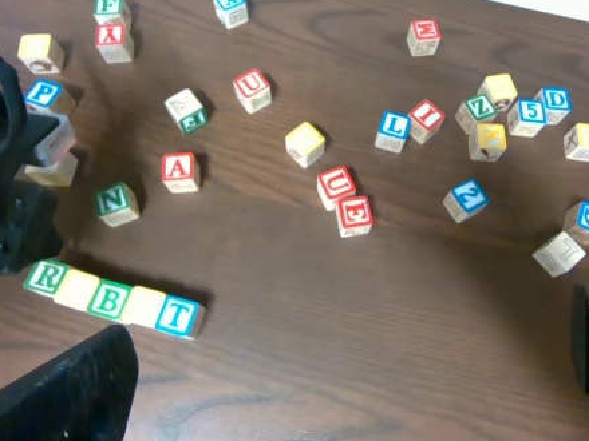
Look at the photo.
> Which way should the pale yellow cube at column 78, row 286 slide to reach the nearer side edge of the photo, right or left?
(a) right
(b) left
b
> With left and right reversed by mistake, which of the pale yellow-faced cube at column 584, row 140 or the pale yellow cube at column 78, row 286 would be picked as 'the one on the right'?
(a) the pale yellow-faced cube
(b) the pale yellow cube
b
